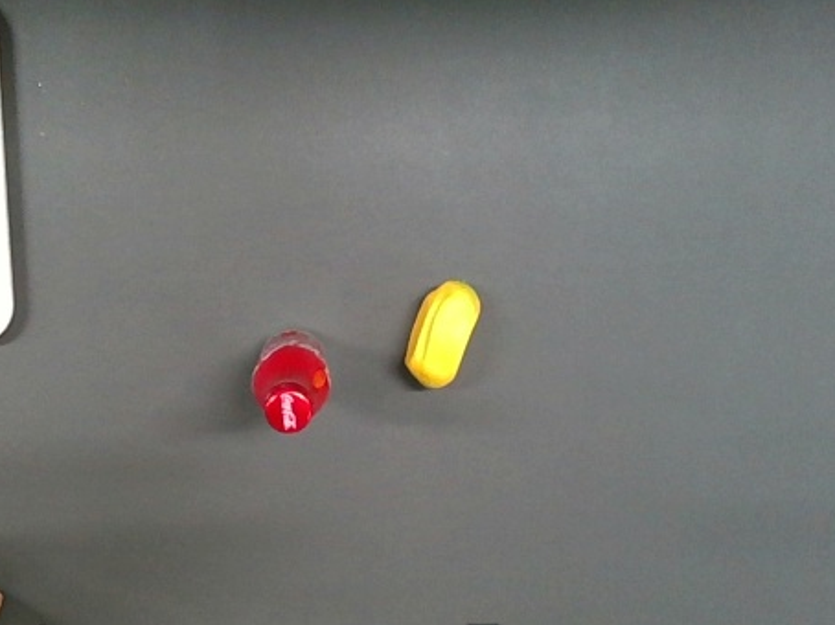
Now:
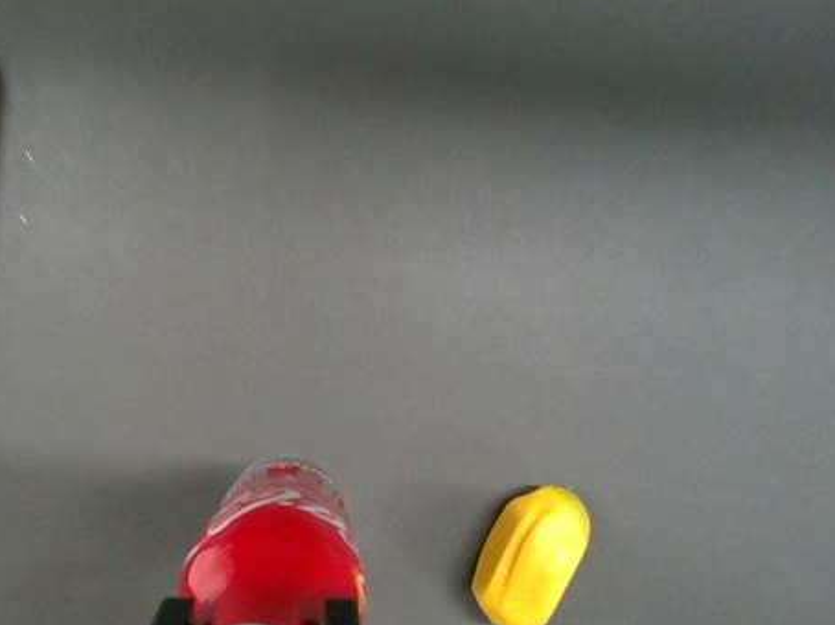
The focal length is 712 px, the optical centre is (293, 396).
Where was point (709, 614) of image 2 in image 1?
[573, 362]
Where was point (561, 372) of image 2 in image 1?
[452, 199]
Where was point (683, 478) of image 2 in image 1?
[546, 266]
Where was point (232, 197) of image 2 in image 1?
[198, 98]
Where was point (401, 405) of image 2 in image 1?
[340, 238]
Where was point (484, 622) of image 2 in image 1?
[416, 385]
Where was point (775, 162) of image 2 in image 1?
[588, 25]
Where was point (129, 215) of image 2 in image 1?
[123, 121]
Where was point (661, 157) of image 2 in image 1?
[506, 30]
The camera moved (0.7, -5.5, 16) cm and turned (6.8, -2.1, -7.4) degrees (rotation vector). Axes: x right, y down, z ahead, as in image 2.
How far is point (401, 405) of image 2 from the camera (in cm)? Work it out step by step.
Match in image 1: (340, 238)
Lens distortion: small
With the camera's turn undone = (340, 238) rotated by (-6.8, 2.1, 7.4) degrees = (379, 333)
Parallax in y = 333 - 405 = -72 px
Pixels from centre = 333 - 396 = -63 px
Depth = (focal length * move down - pixels from centre * move ahead) / parallax = (712 * (-5.5) - (-63) * 16) / (-72) = (-3916 - (-1008)) / (-72) = -2908 / (-72) = 40.4 cm
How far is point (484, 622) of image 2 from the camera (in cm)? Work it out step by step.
Match in image 1: (416, 385)
Lens distortion: small
With the camera's turn undone = (416, 385) rotated by (-6.8, 2.1, 7.4) degrees = (439, 488)
Parallax in y = 488 - 622 = -134 px
Pixels from centre = 488 - 396 = 92 px
Depth = (focal length * move down - pixels from centre * move ahead) / parallax = (712 * (-5.5) - 92 * 16) / (-134) = (-3916 - 1472) / (-134) = -5388 / (-134) = 40.2 cm
